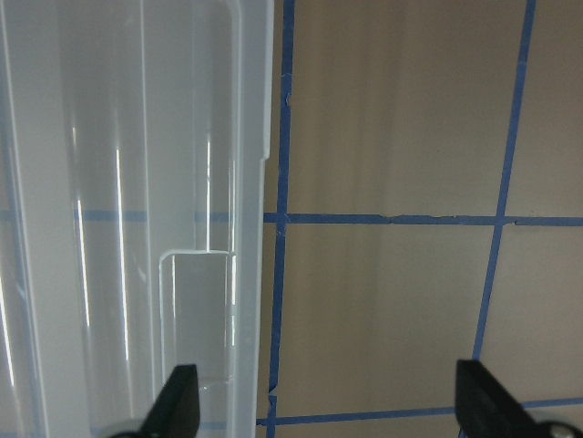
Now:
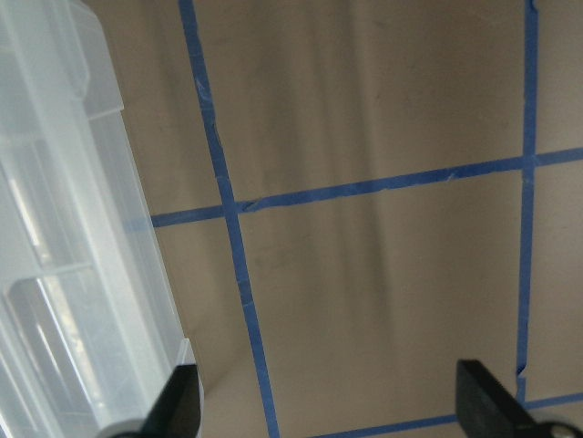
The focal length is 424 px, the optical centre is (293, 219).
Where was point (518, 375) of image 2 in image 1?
[270, 394]
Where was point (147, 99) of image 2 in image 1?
out of view
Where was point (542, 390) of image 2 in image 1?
[290, 409]
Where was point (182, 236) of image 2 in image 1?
out of view
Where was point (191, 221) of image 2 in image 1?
out of view
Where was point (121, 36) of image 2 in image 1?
out of view
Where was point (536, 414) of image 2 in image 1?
on the gripper
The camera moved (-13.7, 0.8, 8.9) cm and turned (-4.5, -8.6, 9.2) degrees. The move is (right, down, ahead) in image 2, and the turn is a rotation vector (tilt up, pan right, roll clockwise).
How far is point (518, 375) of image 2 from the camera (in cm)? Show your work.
Match in image 1: (270, 394)
Lens distortion: small
Without the rotation = (270, 394) rotated by (4.5, 8.6, -9.2) degrees = (358, 354)
Shift in x = 358 - 518 = -160 px
Pixels from centre = 358 - 293 = 65 px
Depth = (focal length * move right - pixels from centre * move ahead) / shift = (424 * (-13.7) - 65 * 8.9) / (-160) = (-5808.8 - 578.5) / (-160) = -6387.3 / (-160) = 39.9 cm
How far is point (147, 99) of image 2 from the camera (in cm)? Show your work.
Match in image 1: out of view, so can't triangulate
Estimated depth ≈ 30.4 cm
